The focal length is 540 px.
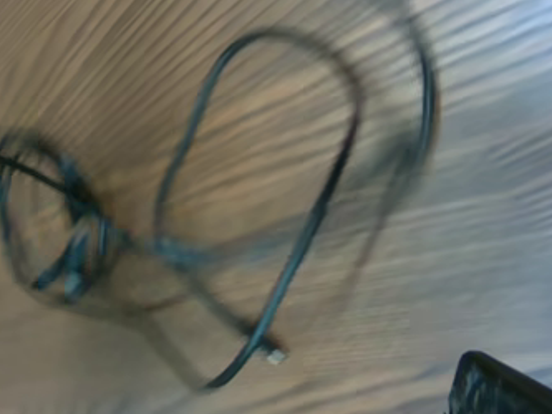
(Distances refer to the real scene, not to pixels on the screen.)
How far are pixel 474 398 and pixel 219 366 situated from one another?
28.1cm

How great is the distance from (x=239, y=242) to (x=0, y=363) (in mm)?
359

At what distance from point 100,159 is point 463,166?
0.795ft

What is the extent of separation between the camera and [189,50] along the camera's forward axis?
311 mm

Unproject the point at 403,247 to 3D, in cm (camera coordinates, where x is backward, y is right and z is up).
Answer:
(-27.3, 6.0, -1.9)

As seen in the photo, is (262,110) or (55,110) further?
(55,110)

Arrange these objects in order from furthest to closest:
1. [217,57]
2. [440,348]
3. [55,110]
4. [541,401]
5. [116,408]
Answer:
[116,408] → [55,110] → [217,57] → [440,348] → [541,401]

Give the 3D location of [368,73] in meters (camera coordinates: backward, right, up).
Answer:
(-0.261, 0.043, 0.063)

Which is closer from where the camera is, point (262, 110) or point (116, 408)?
point (262, 110)

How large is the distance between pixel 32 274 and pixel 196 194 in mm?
219

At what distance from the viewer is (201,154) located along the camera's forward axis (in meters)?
0.33

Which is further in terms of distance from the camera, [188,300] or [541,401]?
[188,300]

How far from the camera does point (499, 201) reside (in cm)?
24.6

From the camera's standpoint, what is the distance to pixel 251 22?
11.26 inches

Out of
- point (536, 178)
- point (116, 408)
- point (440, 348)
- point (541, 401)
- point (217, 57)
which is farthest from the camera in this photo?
point (116, 408)

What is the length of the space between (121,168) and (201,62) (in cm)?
10.3

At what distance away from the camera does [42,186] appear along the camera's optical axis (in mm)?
421

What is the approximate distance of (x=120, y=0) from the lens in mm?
330

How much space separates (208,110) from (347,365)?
0.535 feet

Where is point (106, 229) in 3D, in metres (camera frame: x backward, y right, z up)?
(-0.388, -0.125, -0.017)

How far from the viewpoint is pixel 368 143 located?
269 millimetres

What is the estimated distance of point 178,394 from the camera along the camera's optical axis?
0.39 meters

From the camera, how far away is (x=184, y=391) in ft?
1.25
